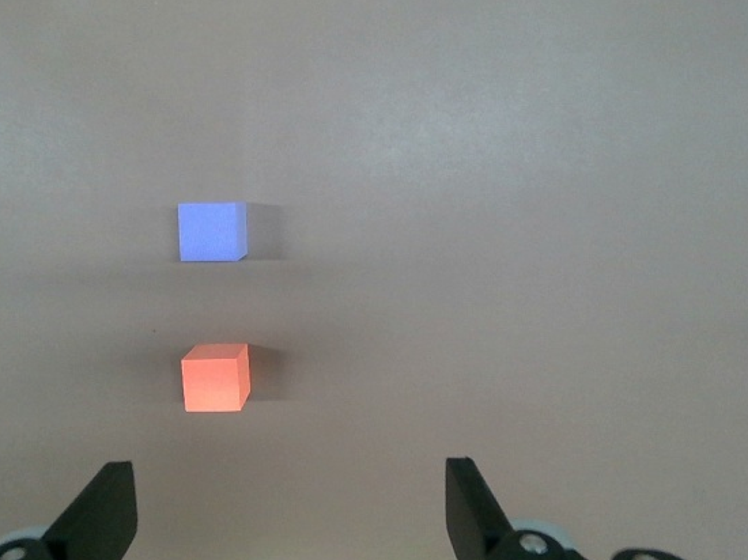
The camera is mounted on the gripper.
The camera depth at the blue block seen at column 211, row 227 is 21.3 inches.
The orange block seen at column 215, row 370 lies at roughly 22.5 inches from the camera.
A grasp on the blue block seen at column 211, row 227 requires a jaw opening of about 2.7 inches.
The blue block seen at column 211, row 227 and the orange block seen at column 215, row 370 are 6.1 inches apart.
